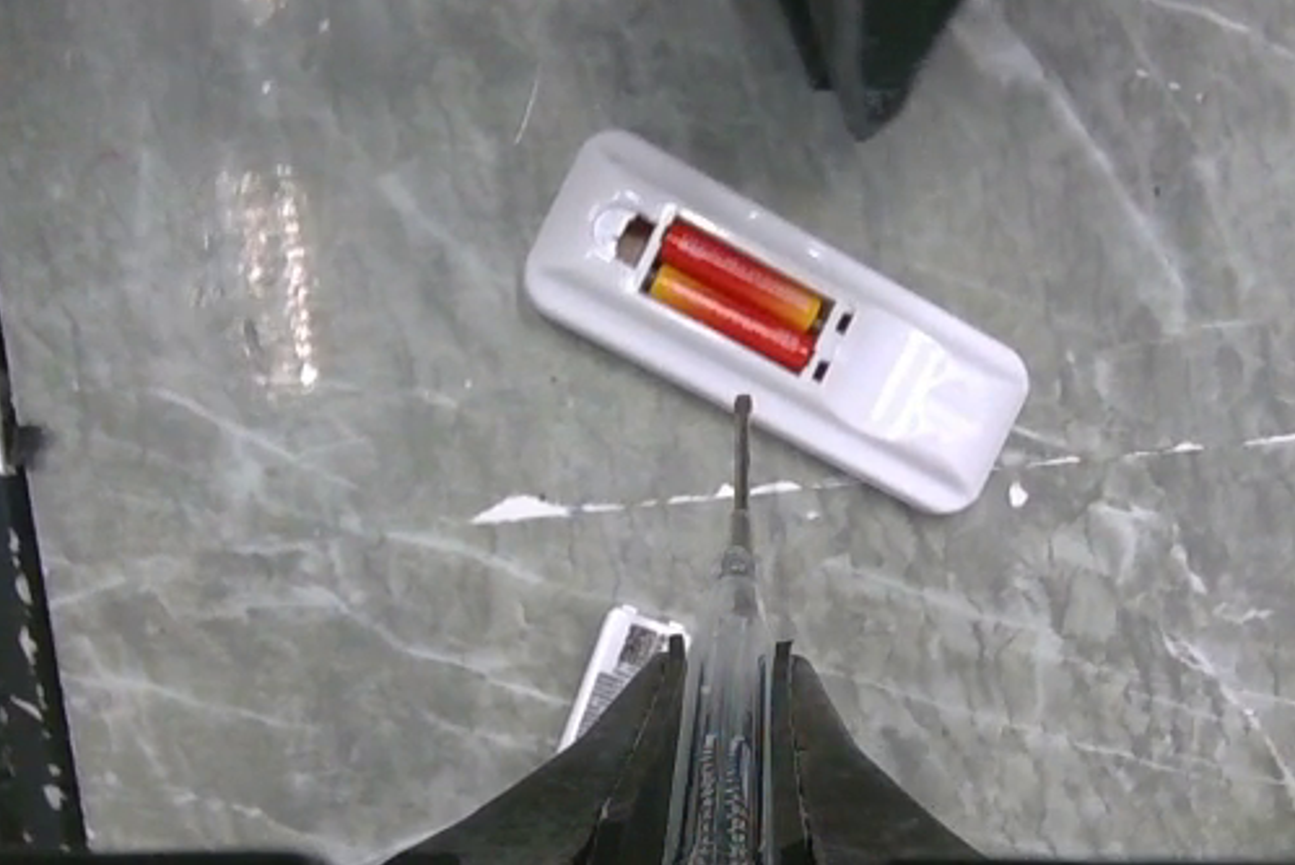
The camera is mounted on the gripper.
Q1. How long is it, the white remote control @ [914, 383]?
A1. Roughly 0.14m

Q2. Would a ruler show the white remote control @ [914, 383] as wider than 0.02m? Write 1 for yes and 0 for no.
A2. 1

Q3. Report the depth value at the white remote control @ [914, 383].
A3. Roughly 0.27m

